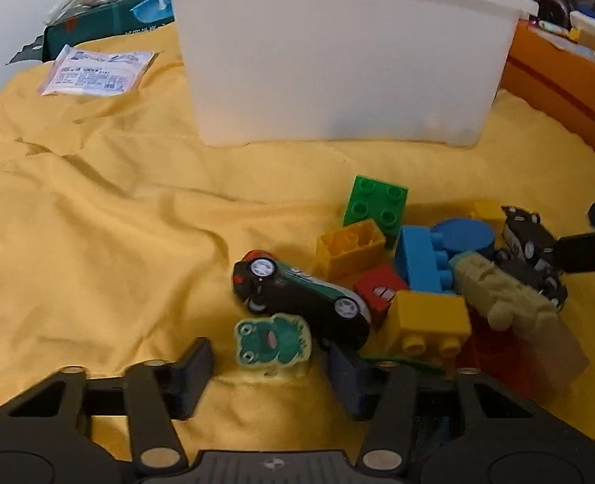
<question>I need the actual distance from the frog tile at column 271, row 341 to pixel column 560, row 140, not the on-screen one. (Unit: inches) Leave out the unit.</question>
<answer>14.1</answer>
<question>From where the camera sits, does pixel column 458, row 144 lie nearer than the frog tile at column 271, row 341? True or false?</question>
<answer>False.</answer>
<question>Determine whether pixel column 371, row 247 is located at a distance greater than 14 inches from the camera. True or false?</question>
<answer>False.</answer>
